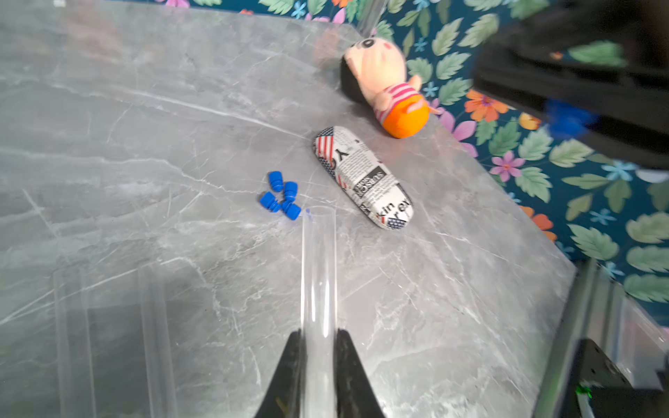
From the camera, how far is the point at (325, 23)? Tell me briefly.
The distance between the lens and the point at (325, 23) is 55.5 cm.
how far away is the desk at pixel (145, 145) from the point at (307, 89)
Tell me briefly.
The point at (307, 89) and the desk at pixel (145, 145) sit about 25.3 cm from each other.
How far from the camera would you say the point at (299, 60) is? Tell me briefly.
The distance from the camera to the point at (299, 60) is 43.2 cm.
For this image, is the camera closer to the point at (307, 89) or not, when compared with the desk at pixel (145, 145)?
no
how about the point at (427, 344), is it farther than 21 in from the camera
no
